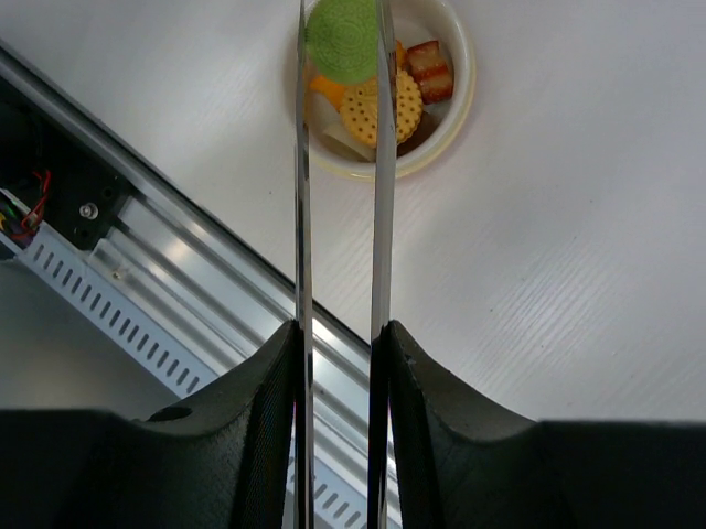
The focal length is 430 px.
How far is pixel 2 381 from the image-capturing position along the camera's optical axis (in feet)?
1.273

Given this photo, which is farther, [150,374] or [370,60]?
[150,374]

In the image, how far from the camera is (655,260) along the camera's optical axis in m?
0.271

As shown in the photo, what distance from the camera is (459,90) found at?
231 millimetres

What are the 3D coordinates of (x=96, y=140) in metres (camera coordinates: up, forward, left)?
(0.100, 0.336, 0.201)

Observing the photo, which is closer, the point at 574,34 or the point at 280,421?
the point at 280,421

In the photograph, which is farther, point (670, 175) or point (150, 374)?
point (150, 374)

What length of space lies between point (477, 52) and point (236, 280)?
0.231m

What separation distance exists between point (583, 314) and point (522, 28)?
18.8 cm

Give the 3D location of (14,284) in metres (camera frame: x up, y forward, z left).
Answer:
(-0.015, 0.375, 0.297)

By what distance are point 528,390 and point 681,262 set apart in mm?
126

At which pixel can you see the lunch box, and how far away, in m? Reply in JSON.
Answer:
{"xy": [468, 83], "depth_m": 0.230}

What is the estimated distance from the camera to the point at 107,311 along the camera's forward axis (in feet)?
1.166

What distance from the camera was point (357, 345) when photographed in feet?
1.047

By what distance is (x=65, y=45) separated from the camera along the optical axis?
336 millimetres

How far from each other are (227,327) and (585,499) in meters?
0.328

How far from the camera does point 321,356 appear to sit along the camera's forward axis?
32.5 centimetres

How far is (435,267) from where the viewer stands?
300mm
